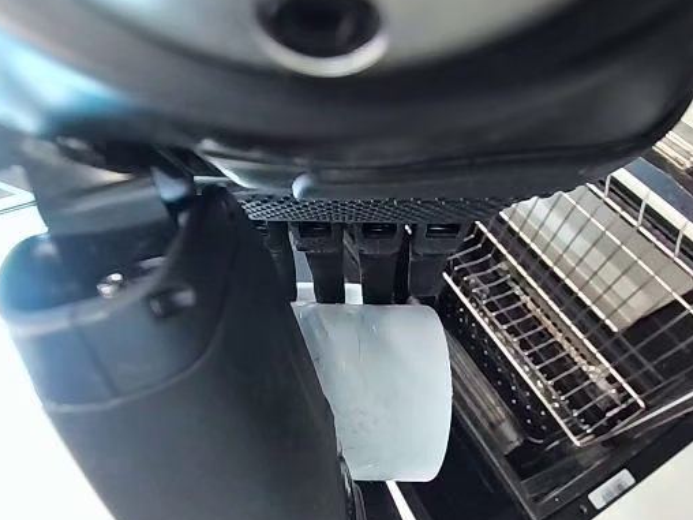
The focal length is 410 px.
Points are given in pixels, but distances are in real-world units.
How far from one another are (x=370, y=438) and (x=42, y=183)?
101 mm

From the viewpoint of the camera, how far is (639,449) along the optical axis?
16.53 inches

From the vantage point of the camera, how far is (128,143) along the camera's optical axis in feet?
0.167

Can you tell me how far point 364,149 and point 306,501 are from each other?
57 millimetres

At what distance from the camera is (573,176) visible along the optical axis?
0.201 ft

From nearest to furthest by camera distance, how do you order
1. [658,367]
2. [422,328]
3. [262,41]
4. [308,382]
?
[262,41] < [308,382] < [422,328] < [658,367]

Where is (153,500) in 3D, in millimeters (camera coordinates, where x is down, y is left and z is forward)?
(31, 25, 53)

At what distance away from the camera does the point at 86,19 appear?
0.138 ft

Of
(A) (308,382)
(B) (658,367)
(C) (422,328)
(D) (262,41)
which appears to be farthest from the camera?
(B) (658,367)

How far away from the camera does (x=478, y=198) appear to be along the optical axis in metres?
0.069

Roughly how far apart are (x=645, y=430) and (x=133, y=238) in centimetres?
54.5

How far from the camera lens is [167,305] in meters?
0.046

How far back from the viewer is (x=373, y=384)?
0.123 metres

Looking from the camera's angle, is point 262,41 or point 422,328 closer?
point 262,41

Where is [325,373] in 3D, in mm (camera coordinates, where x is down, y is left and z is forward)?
(33, 6, 121)

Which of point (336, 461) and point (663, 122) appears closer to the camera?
point (663, 122)

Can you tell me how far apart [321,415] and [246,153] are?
0.047m

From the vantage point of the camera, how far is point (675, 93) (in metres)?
0.052

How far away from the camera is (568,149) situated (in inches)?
2.21

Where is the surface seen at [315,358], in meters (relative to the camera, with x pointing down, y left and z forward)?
(0.029, 0.009, 0.123)

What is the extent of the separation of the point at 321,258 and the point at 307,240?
0.010 meters

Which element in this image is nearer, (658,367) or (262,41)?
(262,41)
